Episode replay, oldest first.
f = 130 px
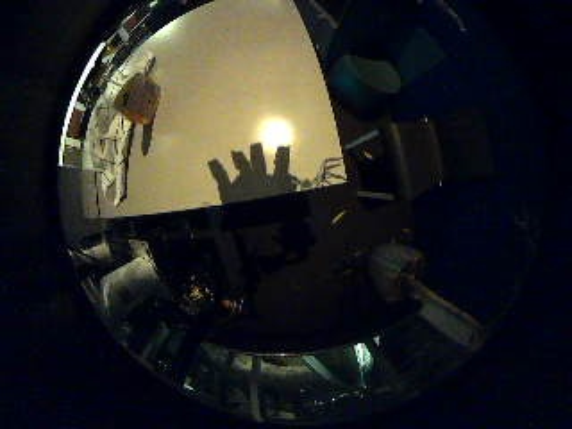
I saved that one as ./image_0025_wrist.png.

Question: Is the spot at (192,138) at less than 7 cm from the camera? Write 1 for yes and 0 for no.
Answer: 0

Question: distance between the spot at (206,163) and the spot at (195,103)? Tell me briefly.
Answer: About 11.7 cm apart.

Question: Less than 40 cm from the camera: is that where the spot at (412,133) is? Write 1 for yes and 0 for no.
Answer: 0

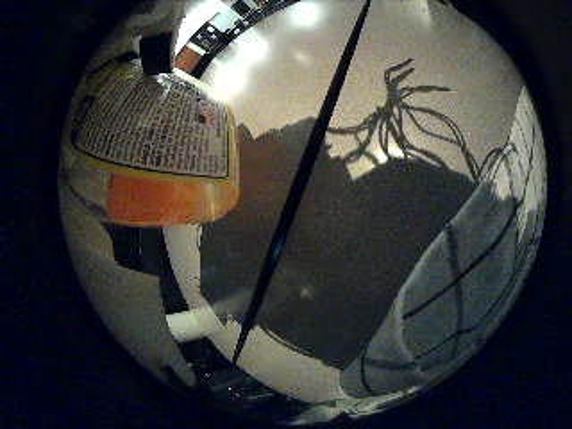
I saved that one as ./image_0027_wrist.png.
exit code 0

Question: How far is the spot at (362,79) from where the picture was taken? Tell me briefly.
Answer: Approximately 6.6 cm.

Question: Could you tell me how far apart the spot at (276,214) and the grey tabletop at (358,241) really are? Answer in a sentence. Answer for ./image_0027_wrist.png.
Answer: That's roughly 4.5 cm.

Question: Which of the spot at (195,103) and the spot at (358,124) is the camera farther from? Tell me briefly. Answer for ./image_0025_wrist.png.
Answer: The spot at (358,124), I'd say.

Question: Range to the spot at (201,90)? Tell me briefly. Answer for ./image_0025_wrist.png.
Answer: Roughly 17.1 cm from the viewpoint.

